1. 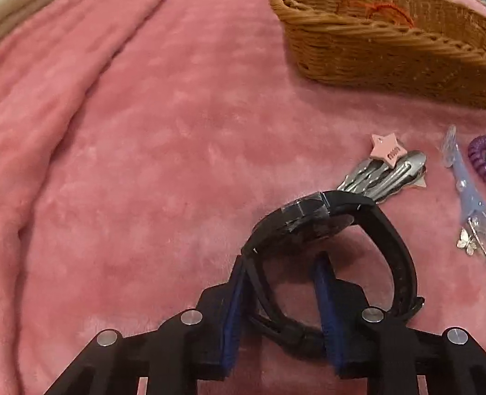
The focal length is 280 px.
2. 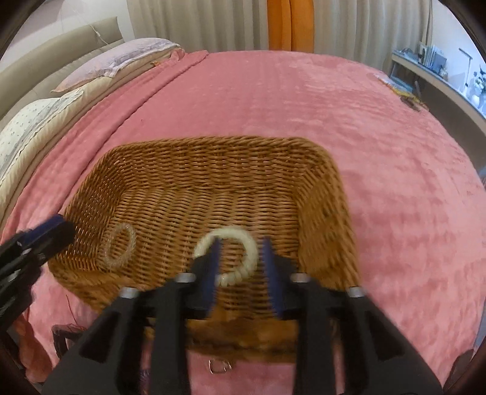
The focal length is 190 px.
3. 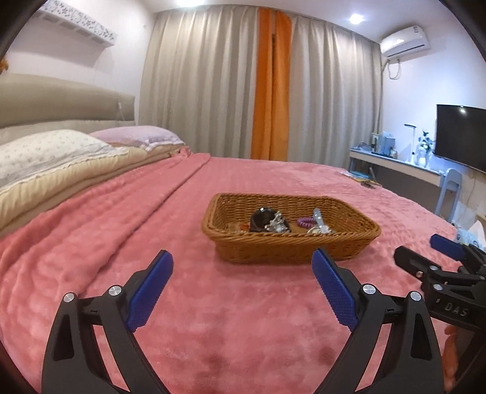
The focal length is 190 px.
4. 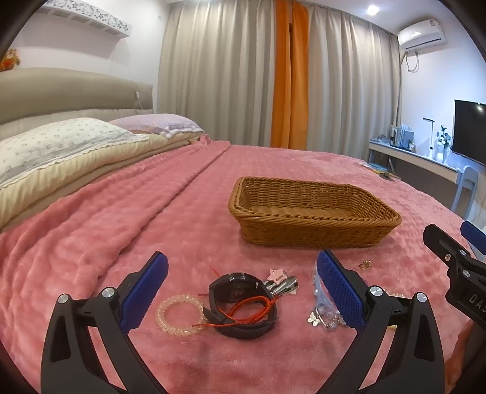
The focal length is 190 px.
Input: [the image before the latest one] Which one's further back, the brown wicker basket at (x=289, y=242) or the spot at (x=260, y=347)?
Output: The brown wicker basket at (x=289, y=242).
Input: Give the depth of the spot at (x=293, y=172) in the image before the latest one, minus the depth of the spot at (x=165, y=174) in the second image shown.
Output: 802 millimetres.
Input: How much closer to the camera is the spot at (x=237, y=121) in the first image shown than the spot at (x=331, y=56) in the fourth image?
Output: 1372 millimetres.
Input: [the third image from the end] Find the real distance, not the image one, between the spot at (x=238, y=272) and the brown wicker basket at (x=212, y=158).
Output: Around 122 millimetres.
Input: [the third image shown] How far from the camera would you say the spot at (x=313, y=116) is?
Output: Around 1948 millimetres.
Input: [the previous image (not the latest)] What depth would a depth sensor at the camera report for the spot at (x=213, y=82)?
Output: Around 1760 millimetres.
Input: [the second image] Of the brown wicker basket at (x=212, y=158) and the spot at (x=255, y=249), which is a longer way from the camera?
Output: The brown wicker basket at (x=212, y=158).
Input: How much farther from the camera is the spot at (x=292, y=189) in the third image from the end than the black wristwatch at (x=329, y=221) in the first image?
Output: 99 millimetres.
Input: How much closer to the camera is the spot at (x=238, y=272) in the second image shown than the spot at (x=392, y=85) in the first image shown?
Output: 28 millimetres.
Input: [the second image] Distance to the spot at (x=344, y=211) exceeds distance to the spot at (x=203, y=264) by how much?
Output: Around 34 millimetres.
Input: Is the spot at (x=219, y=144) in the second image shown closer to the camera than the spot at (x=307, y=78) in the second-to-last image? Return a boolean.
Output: True
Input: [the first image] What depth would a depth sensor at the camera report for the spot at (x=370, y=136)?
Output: Around 161 millimetres.
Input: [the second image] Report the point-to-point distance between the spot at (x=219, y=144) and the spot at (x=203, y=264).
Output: Around 135 millimetres.
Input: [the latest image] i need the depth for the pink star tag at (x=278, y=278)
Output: Around 203 millimetres.
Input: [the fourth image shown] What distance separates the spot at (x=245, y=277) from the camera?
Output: Around 169 millimetres.
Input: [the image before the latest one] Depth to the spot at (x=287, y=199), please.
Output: Around 398 millimetres.
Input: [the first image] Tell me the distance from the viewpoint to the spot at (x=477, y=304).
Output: Around 96 millimetres.
